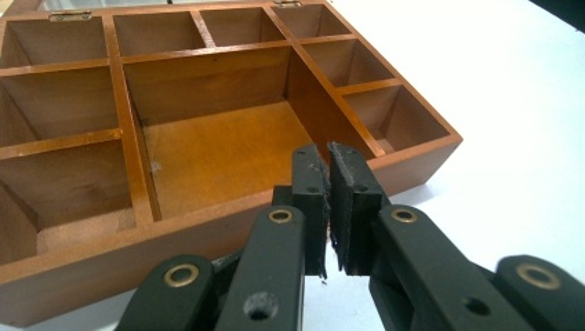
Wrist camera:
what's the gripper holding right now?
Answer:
nothing
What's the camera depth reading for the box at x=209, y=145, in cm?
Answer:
Around 22.0 cm
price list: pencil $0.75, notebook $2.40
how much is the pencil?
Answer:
$0.75
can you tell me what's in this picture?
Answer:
an open, empty wooden box with several compartments sits on a white surface, with a black gripper in front of it.
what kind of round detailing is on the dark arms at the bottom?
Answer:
brass-colored rings
